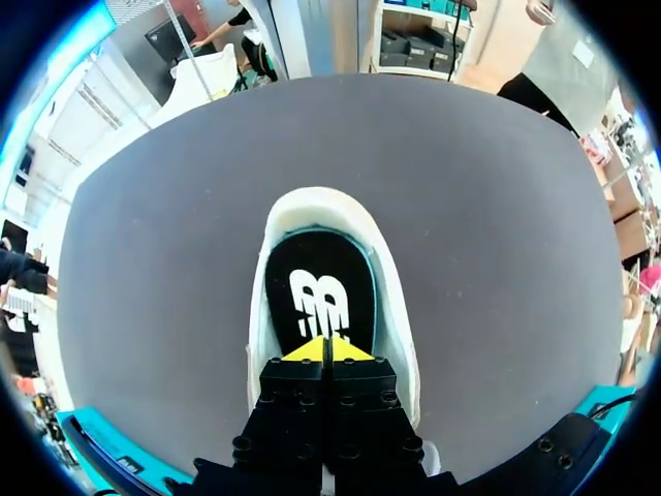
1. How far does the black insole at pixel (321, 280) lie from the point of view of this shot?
Depth: 107 millimetres.
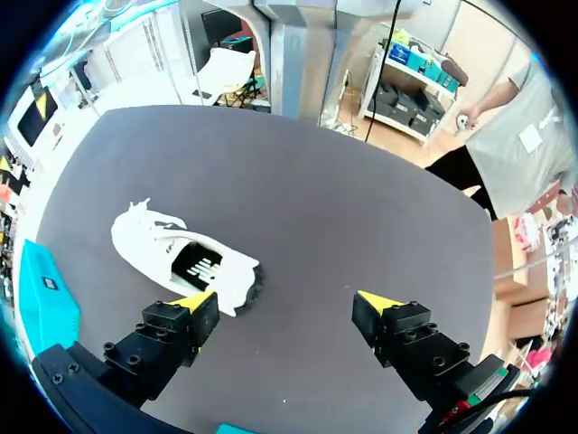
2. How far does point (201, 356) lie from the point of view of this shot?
Depth: 223 millimetres.
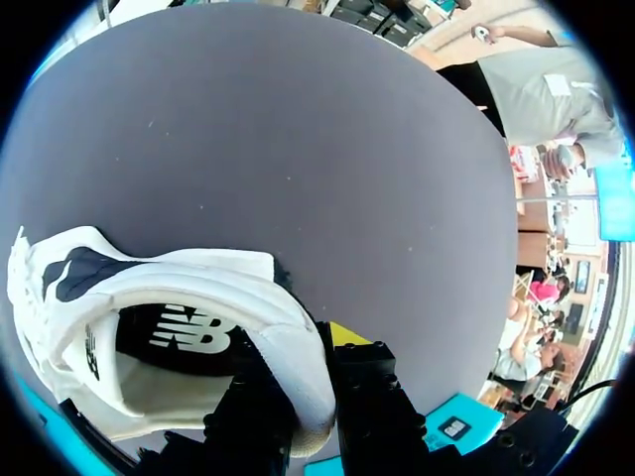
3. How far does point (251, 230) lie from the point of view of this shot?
Depth: 150 millimetres.
